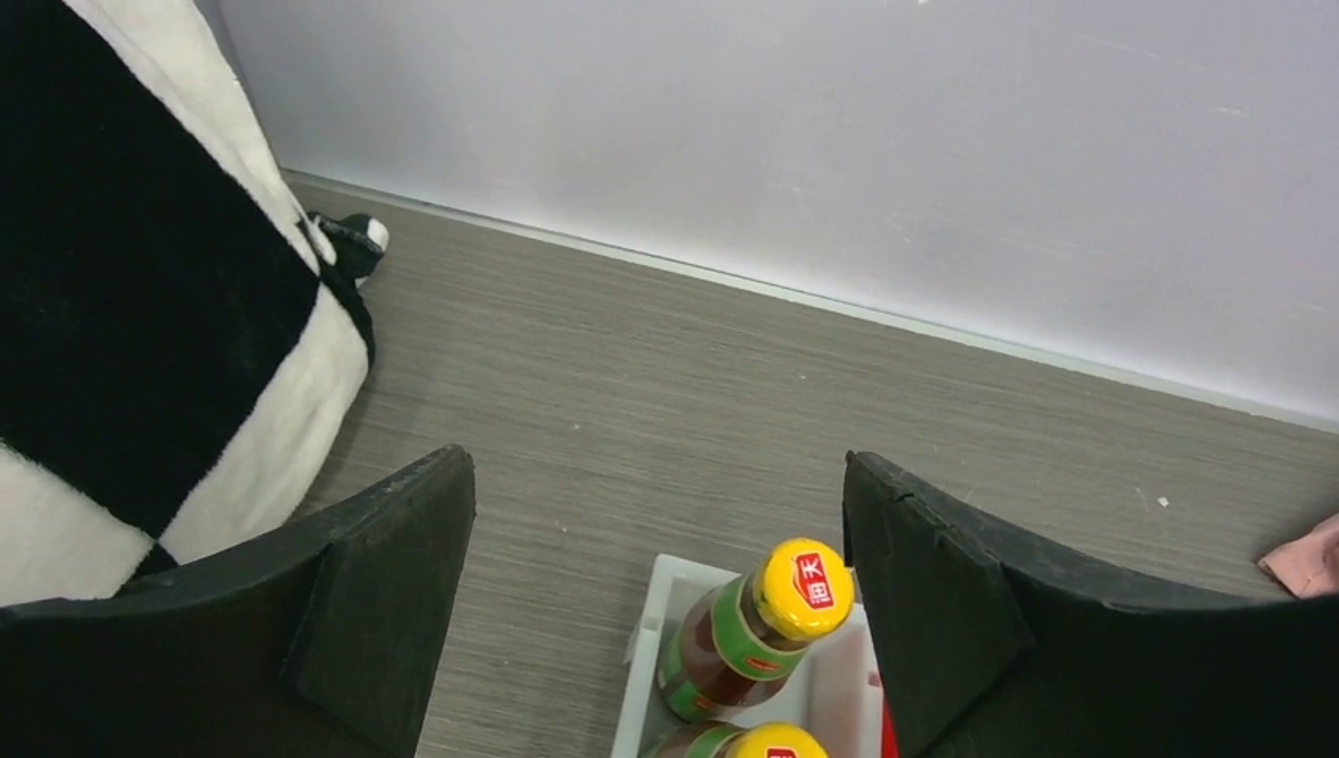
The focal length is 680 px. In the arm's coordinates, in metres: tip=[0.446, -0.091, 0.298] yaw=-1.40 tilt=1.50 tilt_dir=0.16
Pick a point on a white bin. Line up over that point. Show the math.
White bin: pixel (829, 701)
Spot straight below the gripper: (573, 709)
Gap right in the picture ≈ 0.132 m
Gap up in the picture ≈ 0.000 m
Picture right, in the arm's axes = (cos(yaw), sin(yaw)) = (cos(-1.40), sin(-1.40)) = (0.170, -0.985)
Picture up, in the arm's axes = (-sin(yaw), cos(yaw)) = (0.985, 0.170)
Move = gap right * picture right + gap up * picture up = 0.132 * (0.170, -0.985) + 0.000 * (0.985, 0.170) = (0.022, -0.130) m
New position = tip + move = (0.446, -0.091) + (0.022, -0.130) = (0.468, -0.221) m
Distance to move = sqrt(0.022^2 + (-0.130)^2) = 0.132 m
Lined up before the move (within 0.02 m)? 0.132 >= 0.02, so no
